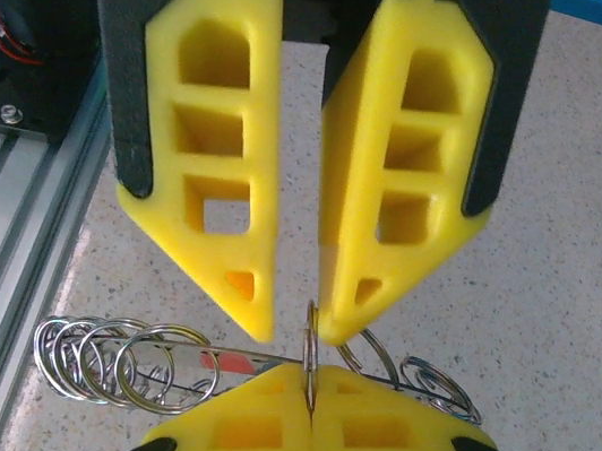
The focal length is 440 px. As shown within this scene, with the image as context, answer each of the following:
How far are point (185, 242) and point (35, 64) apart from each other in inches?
13.79

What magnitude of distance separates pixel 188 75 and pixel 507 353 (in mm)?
338

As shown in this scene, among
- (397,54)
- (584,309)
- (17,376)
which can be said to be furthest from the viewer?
(584,309)

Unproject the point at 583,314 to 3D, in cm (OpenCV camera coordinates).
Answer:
(23.4, 7.4, 36.2)

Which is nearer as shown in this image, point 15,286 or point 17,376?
point 17,376

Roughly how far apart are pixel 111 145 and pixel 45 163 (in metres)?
0.047

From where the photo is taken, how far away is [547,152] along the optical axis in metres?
0.438

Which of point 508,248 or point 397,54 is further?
point 508,248

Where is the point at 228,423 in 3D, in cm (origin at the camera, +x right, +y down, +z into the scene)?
(-1.2, 3.2, 7.0)

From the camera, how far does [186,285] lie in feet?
0.995

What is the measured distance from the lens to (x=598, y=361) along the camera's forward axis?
34.5 cm

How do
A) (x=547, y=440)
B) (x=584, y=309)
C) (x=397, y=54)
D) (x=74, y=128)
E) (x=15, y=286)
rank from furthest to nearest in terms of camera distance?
(x=584, y=309)
(x=74, y=128)
(x=547, y=440)
(x=15, y=286)
(x=397, y=54)

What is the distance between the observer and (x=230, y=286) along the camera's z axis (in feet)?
0.252

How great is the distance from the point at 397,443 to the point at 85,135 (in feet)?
1.114

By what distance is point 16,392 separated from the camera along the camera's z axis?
256mm

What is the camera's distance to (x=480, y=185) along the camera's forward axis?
0.248 feet

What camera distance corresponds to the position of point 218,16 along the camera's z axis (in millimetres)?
64

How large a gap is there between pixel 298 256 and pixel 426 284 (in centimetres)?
10.2

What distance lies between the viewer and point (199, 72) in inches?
2.81

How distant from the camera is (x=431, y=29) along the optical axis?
67 millimetres

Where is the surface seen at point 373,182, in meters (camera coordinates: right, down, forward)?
(0.012, -0.007, 0.073)

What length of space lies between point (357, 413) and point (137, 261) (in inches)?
10.36
